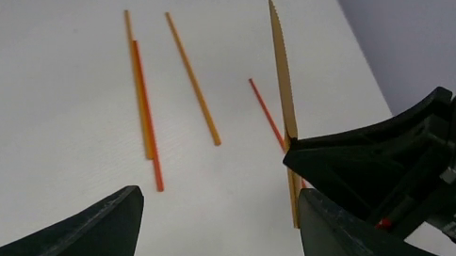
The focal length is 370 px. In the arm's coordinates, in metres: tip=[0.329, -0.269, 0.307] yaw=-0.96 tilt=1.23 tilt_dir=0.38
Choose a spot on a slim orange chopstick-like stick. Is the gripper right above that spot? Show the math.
Slim orange chopstick-like stick: at (169, 19)
Where the gripper would land: (80, 231)
Gap right in the image ≈ 0.076 m
Gap up in the image ≈ 0.275 m
Image right, in the arm's axes = (cos(yaw), sin(yaw)) = (cos(-0.96), sin(-0.96)) = (0.574, -0.819)
Image up, in the arm's axes = (-sin(yaw), cos(yaw)) = (0.819, 0.574)
Move = gap right × image right + gap up × image up = 0.076 × (0.574, -0.819) + 0.275 × (0.819, 0.574) = (0.269, 0.096) m
New position = tip + move = (0.329, -0.269) + (0.269, 0.096) = (0.598, -0.173) m
Length of the move = √(0.269² + 0.096²) = 0.286 m
Lined up (within 0.02 m)? 0.286 ≥ 0.02, so no
